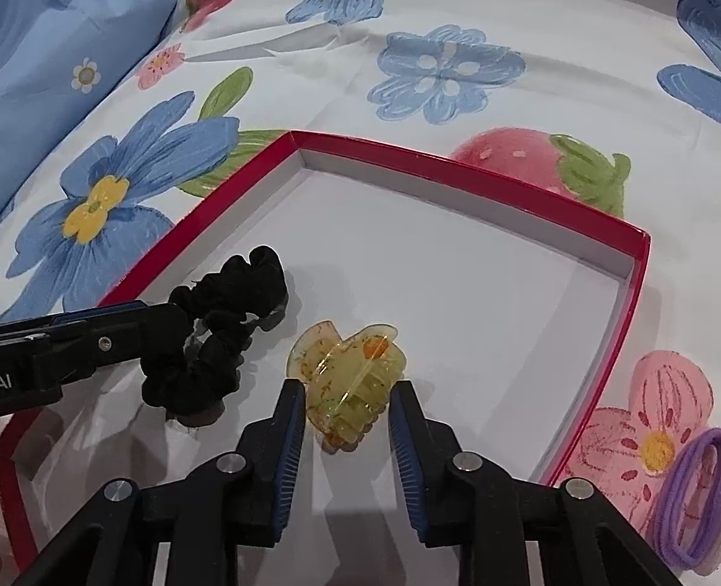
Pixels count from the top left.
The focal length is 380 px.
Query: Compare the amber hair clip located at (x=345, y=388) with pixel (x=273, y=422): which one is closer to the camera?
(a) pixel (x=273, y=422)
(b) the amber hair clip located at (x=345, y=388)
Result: (a) pixel (x=273, y=422)
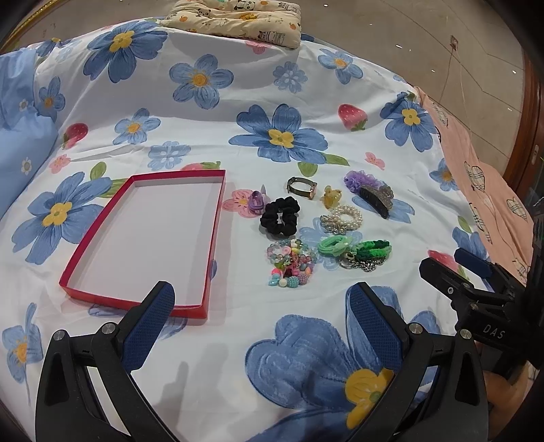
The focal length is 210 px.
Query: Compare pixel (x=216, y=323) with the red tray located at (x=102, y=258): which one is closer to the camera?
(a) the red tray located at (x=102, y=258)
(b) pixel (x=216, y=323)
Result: (b) pixel (x=216, y=323)
